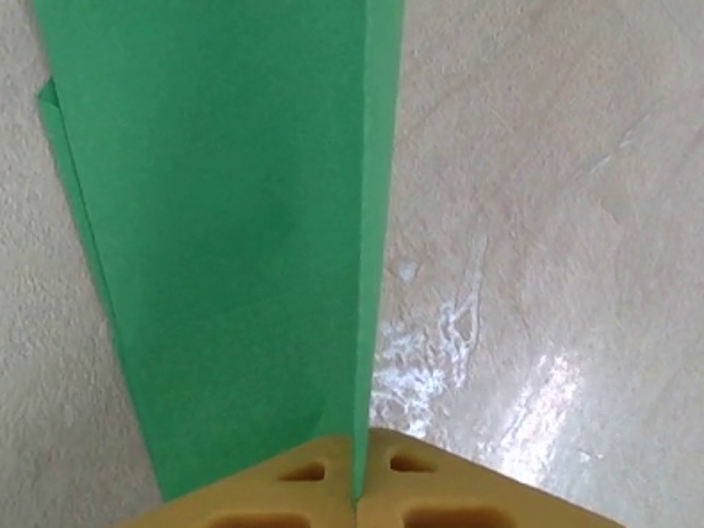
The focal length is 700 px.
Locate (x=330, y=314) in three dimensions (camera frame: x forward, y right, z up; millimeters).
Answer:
(117, -4, -8)

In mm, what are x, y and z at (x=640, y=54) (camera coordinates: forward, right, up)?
(150, 64, 46)

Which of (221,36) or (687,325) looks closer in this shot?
(221,36)

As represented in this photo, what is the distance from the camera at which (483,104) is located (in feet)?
0.444

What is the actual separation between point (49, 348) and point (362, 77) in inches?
2.75

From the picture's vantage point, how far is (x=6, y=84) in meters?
0.109

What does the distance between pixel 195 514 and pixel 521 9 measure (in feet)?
0.386

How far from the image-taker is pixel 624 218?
14.1 cm

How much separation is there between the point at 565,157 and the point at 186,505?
100mm

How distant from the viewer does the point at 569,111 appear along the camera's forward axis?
0.464 ft

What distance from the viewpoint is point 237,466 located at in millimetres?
109

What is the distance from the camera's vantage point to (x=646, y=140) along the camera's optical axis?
146 mm

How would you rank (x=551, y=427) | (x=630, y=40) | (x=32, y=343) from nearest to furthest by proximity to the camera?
1. (x=32, y=343)
2. (x=551, y=427)
3. (x=630, y=40)

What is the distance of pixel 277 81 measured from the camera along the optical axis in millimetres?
121

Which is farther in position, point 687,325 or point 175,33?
point 687,325

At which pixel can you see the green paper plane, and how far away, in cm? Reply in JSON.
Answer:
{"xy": [230, 106], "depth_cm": 11.8}

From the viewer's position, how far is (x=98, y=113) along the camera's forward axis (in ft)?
0.367

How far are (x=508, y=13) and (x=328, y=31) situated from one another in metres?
0.042
